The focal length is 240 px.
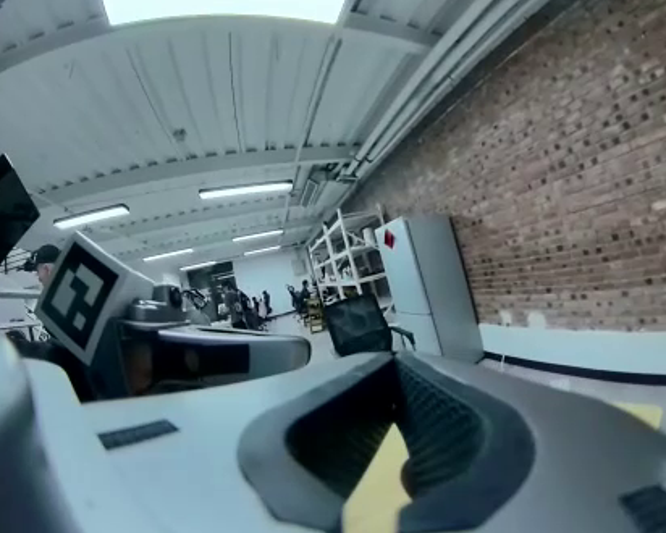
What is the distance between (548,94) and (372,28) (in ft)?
4.06

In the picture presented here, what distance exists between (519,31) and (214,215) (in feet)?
15.57

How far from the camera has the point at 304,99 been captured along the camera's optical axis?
202.6cm

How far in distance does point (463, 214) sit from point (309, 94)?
180.2 cm

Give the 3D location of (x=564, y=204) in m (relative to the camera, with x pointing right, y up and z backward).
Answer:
(1.382, 0.344, -1.020)

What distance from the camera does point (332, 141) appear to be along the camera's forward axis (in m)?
2.88

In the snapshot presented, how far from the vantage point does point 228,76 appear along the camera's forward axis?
1.58 meters

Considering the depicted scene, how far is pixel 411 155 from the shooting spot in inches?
92.61

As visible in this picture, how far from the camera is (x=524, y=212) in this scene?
1.31 metres

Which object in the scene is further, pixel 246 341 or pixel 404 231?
pixel 404 231

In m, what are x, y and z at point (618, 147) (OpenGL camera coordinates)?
(1.435, 0.579, -0.617)

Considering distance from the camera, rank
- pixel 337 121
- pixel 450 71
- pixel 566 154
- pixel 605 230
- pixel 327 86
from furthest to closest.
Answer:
pixel 337 121
pixel 327 86
pixel 450 71
pixel 566 154
pixel 605 230

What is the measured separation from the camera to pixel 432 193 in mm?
2197

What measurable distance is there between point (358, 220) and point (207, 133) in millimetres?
2058

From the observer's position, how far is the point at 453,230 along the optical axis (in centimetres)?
203.8

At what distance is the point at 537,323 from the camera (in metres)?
1.42

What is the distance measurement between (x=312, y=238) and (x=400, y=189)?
2.62 m

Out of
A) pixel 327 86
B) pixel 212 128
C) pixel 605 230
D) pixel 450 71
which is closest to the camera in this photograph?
pixel 605 230

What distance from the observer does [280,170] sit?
3392 millimetres

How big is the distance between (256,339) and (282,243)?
16.866ft

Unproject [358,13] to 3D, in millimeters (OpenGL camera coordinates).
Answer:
(57, 1656, -1130)

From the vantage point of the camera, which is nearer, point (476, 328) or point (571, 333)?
point (571, 333)

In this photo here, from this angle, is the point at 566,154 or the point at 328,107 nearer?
the point at 566,154
